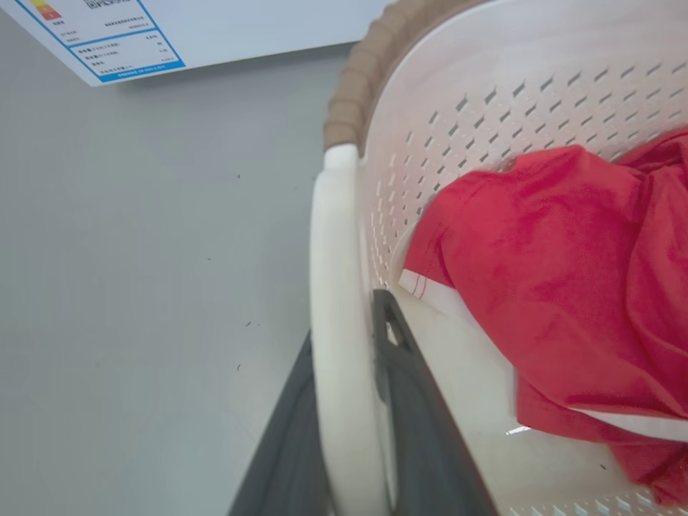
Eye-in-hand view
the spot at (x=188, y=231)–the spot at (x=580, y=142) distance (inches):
10.2
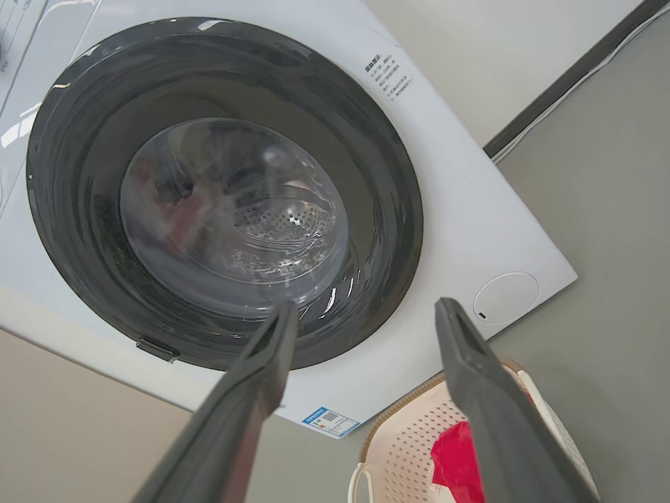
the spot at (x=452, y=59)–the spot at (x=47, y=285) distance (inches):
37.6
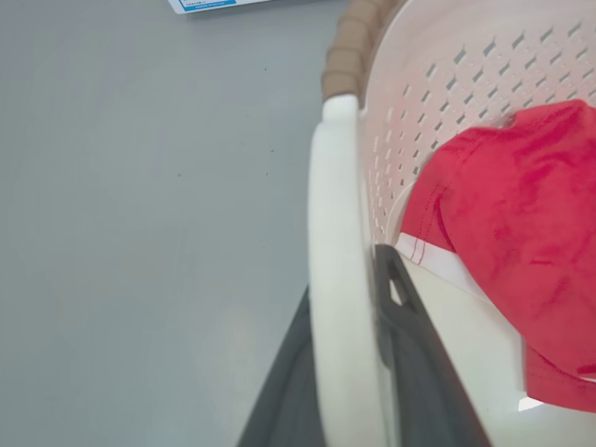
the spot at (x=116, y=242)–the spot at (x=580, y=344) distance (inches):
13.3
